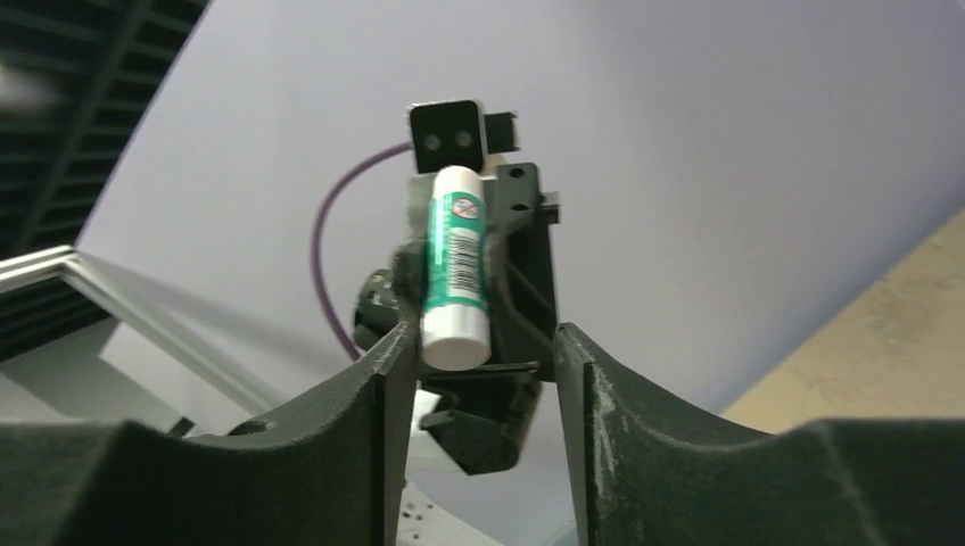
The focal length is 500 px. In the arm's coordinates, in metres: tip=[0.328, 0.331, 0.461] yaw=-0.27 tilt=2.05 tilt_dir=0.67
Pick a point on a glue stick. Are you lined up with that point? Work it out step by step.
Glue stick: at (455, 267)
Going straight down, the gripper lands at: (485, 366)
Gap right in the image: about 0.016 m, after correcting for the viewing angle (in raw pixels, the point is left of the landing spot)
Gap up in the image: about 0.001 m
Image right, in the arm's axes = (cos(yaw), sin(yaw)) = (cos(-0.27), sin(-0.27)) = (0.964, -0.267)
Image up, in the arm's axes = (-sin(yaw), cos(yaw)) = (0.267, 0.964)
Move = gap right * image right + gap up * image up = 0.016 * (0.964, -0.267) + 0.001 * (0.267, 0.964) = (0.016, -0.003) m
Target = tip + move = (0.328, 0.331) + (0.016, -0.003) = (0.344, 0.328) m
Length of the move = sqrt(0.016^2 + (-0.003)^2) = 0.016 m
Lined up (within 0.02 m)? 0.016 < 0.02, so yes
